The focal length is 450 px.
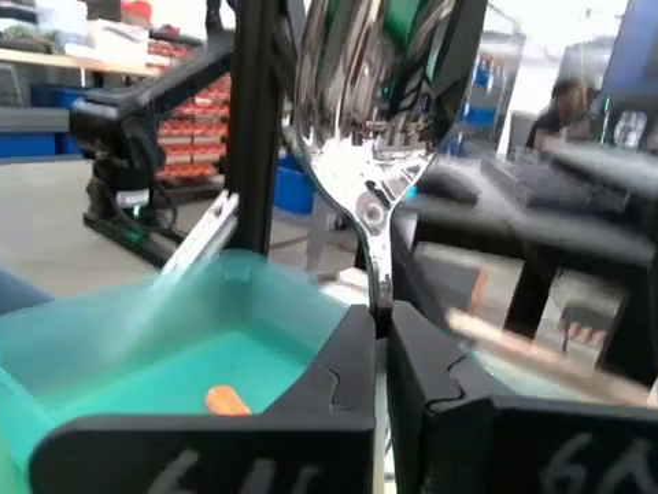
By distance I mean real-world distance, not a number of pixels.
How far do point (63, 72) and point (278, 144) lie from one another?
102.95 inches

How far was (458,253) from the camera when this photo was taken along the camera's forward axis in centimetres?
60.8

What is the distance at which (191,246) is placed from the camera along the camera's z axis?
1.127ft

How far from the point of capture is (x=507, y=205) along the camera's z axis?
26.14 inches

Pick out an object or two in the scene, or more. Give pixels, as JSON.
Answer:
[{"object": "spoon", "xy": [374, 83]}]

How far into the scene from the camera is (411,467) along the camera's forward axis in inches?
2.81

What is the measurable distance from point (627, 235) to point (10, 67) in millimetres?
2729

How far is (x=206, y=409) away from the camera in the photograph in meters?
0.273

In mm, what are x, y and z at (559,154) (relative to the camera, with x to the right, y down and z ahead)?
(471, -189, 906)

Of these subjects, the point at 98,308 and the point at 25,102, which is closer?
the point at 98,308

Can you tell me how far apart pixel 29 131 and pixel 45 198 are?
848 millimetres

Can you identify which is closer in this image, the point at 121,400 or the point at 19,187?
the point at 121,400

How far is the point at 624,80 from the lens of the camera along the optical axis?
0.940 m

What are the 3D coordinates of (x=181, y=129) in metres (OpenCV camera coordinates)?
(-1.030, -0.818, 3.081)

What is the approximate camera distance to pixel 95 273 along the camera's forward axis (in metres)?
2.020

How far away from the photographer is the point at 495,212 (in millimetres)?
615

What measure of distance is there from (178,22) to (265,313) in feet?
10.107

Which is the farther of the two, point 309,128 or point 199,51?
point 199,51
